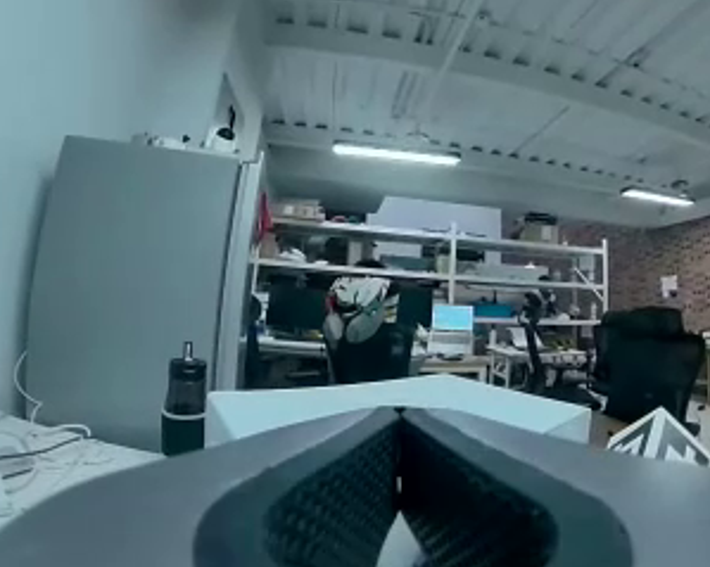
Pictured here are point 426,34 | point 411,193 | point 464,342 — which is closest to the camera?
point 426,34

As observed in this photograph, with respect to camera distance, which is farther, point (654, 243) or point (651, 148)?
point (654, 243)

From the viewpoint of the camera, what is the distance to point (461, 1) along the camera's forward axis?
1664 mm

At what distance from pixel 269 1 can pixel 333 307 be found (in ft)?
6.284

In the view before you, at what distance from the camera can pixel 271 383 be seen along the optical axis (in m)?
2.389

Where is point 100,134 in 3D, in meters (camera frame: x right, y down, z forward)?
(-0.889, -0.485, 1.048)

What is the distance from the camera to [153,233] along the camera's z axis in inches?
32.98

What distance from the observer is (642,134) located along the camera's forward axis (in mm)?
2661

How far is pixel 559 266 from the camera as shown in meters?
4.151

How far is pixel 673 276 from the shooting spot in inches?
153.11

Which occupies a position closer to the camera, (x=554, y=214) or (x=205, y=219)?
(x=205, y=219)

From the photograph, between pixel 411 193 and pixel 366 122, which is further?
pixel 411 193

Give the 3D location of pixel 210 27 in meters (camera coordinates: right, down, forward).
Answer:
(-0.743, -1.225, 1.444)

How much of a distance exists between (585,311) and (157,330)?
443.9 centimetres

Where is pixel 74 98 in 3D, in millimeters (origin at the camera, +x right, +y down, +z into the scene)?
(-877, -532, 873)

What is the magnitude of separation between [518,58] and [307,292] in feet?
8.606

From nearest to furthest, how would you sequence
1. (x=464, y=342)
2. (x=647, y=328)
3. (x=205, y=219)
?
(x=205, y=219)
(x=647, y=328)
(x=464, y=342)

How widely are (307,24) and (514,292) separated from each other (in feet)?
11.801

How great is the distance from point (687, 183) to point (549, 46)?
2721mm

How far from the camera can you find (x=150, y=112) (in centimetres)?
133.3

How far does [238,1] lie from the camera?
1.466 meters

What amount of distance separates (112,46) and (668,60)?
319.1 cm

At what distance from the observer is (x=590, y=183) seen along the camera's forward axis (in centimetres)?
376.7
